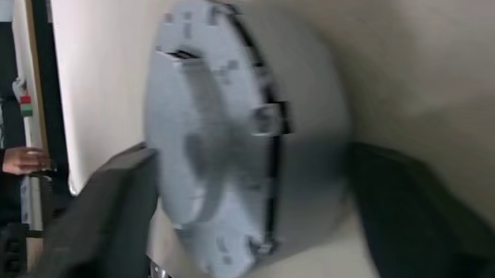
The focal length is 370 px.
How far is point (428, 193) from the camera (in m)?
0.072
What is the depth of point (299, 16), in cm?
11.0
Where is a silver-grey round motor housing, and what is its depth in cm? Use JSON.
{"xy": [247, 118], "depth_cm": 8.6}
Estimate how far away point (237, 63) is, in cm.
8.9
